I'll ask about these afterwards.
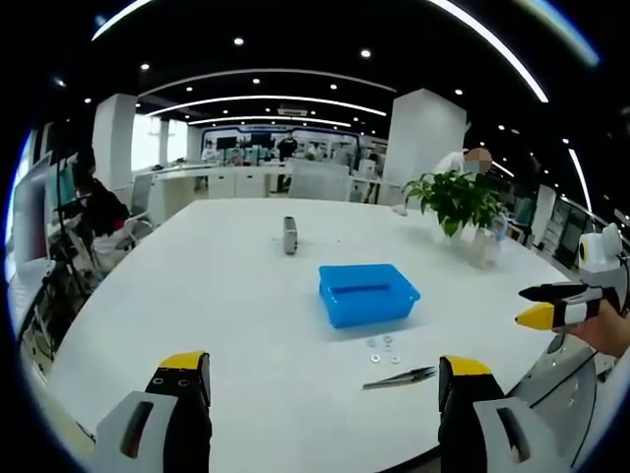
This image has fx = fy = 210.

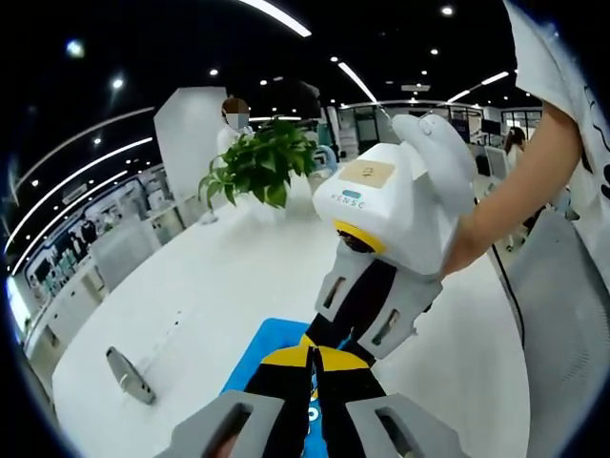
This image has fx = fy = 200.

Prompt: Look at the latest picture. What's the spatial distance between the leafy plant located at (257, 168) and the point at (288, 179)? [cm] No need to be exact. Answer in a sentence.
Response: Between the leafy plant located at (257, 168) and the point at (288, 179), the distance is 10 centimeters.

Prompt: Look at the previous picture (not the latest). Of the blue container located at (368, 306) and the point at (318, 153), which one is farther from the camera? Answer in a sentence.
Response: Between the point at (318, 153) and the blue container located at (368, 306), the more distant from the lens is the point at (318, 153).

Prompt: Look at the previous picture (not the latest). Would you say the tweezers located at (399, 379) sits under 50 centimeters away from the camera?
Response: yes

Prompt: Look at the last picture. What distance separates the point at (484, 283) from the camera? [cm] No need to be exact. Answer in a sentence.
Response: The point at (484, 283) sits 25 centimeters from the camera.

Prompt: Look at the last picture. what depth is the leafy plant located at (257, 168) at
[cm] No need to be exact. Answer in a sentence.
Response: The z-distance from the camera to the leafy plant located at (257, 168) is 52 centimeters.

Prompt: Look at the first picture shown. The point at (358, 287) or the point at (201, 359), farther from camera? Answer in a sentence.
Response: When the point at (358, 287) and the point at (201, 359) are compared by camera distance, the farther is the point at (358, 287).

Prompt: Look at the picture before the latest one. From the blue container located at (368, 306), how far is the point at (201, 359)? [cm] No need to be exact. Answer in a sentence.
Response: The segment joining the blue container located at (368, 306) and the point at (201, 359) has a length of 27 centimeters.

